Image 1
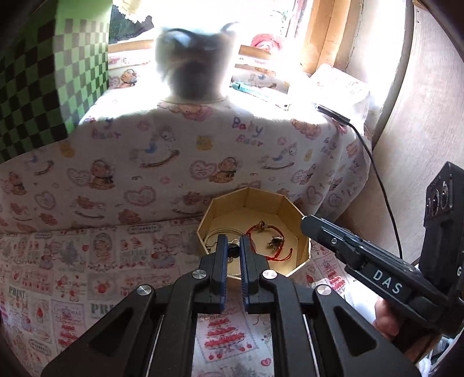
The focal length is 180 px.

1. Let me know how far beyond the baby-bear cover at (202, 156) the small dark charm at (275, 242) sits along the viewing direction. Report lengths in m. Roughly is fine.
0.03 m
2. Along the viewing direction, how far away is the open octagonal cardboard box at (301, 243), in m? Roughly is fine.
0.19 m
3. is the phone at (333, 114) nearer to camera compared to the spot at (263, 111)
no
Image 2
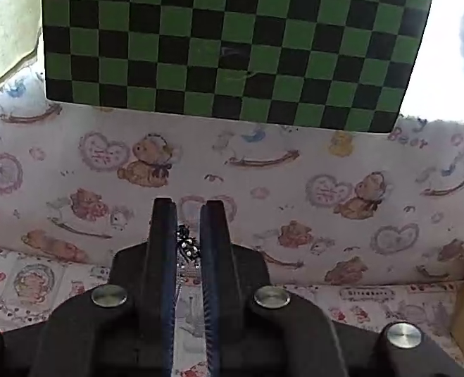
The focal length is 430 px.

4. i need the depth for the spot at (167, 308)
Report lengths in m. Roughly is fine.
0.08 m
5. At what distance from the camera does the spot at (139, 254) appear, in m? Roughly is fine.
0.10 m
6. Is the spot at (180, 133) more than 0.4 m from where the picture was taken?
no
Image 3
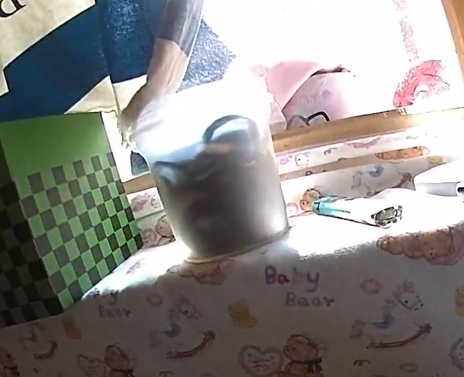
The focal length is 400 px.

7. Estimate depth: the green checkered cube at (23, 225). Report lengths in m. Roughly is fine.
0.23 m
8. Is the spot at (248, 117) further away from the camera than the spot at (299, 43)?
no
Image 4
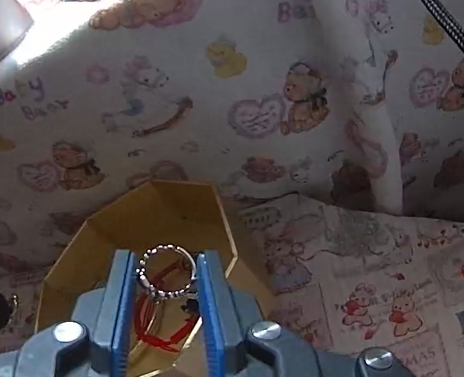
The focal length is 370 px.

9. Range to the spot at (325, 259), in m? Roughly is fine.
0.19 m
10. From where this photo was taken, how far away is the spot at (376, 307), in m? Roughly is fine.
0.17 m
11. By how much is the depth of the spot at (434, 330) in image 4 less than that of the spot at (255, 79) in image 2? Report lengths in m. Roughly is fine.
0.04 m
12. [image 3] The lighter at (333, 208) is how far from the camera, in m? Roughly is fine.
0.26 m
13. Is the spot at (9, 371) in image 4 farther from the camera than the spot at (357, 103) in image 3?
no
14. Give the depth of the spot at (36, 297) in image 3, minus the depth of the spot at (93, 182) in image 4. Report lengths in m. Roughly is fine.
0.03 m
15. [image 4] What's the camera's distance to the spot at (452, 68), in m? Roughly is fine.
0.17 m
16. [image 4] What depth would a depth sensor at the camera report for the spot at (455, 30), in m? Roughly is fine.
0.07 m
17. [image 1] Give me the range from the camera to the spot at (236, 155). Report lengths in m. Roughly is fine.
0.18 m
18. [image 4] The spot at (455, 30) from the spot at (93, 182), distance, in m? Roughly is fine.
0.19 m
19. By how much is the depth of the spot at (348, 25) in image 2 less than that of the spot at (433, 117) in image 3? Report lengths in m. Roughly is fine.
0.15 m
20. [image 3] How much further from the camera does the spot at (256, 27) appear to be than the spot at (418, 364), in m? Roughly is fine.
0.22 m
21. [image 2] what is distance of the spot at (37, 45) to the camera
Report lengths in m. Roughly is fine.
0.19 m
